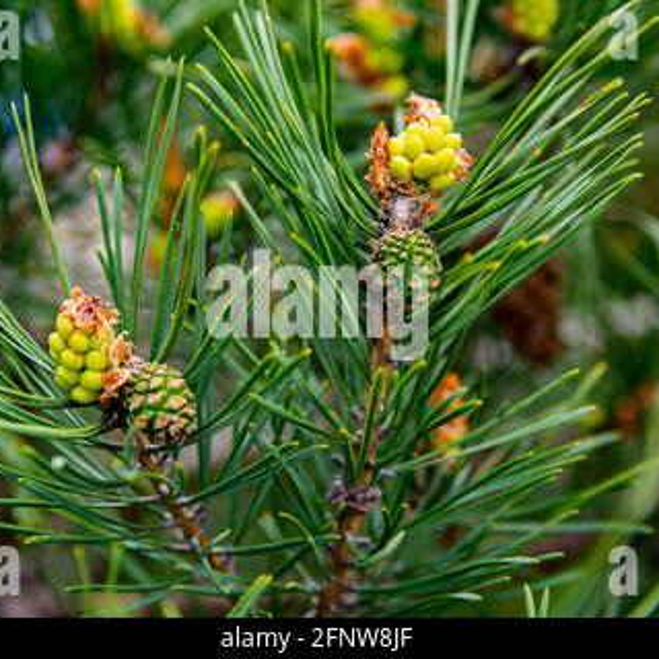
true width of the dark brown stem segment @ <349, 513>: 0.5 centimetres
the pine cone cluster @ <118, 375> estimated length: 3.5 centimetres
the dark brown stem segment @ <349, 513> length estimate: 6.7 centimetres
